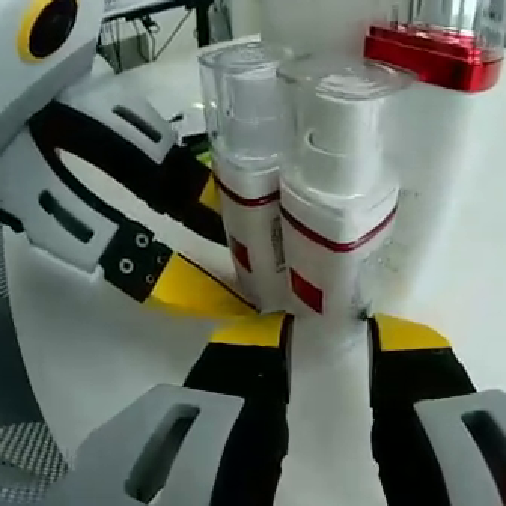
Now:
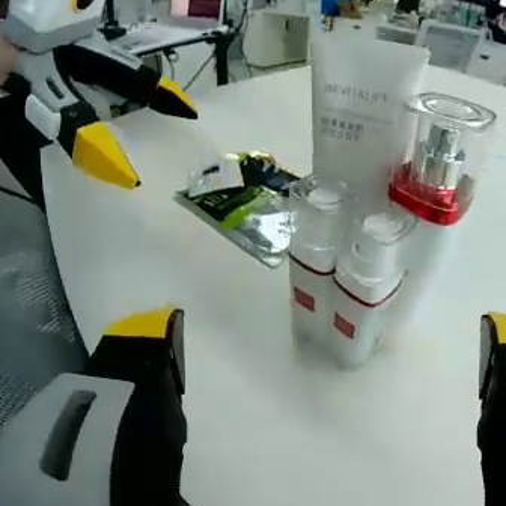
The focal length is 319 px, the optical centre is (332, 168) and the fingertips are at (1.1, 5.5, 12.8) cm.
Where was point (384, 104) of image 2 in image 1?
out of view
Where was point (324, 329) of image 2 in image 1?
[276, 299]
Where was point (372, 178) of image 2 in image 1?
[339, 40]
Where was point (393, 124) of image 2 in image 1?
out of view
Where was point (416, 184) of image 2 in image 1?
[403, 29]
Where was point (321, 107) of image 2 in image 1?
out of view
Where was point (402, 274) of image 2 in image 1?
[398, 191]
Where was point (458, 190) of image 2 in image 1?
[476, 36]
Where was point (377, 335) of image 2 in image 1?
[363, 303]
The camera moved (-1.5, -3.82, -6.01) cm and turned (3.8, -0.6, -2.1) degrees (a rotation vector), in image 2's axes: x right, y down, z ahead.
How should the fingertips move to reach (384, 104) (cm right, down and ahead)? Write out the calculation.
Match in image 1: out of view, so can't triangulate
Estimated depth ≈ 14.9 cm
Right of the camera = (x − centre x) × depth ÷ focal length = (384 − 332) × 14.9 ÷ 319 = 2.4 cm
Down from the camera = (y − centre y) × depth ÷ focal length = (104 − 168) × 14.9 ÷ 319 = -3.0 cm
Offset = (right, down, depth) − fingertips = (2.4, -3.0, 14.9) − (1.1, 5.5, 12.8) = (1.3, -8.5, 2.1) cm
Between the fingers? no
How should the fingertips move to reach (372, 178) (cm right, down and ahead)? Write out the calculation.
Match in image 1: (339, 40)
Lens distortion: small
Without the rotation = (339, 40) rotated by (-3.8, 0.6, 2.1) degrees = (346, 64)
Shift in y = 64 − 178 = -114 px
Pixels from centre = 64 − 168 = -104 px
Depth = (focal length × move down − pixels from centre × move ahead) ÷ shift = (319 × (-3.82) − (-104) × (-6.01)) ÷ (-114) = (-1218.58 − 625.04) ÷ (-114) = -1843.62 ÷ (-114) = 16.2 cm
Right of the camera = (x − centre x) × depth ÷ focal length = (372 − 332) × 16.2 ÷ 319 = 2.0 cm
Down from the camera = (y − centre y) × depth ÷ focal length = (178 − 168) × 16.2 ÷ 319 = 0.5 cm
Offset = (right, down, depth) − fingertips = (2.0, 0.5, 16.2) − (1.1, 5.5, 12.8) = (0.9, -5.0, 3.4) cm
Between the fingers? no
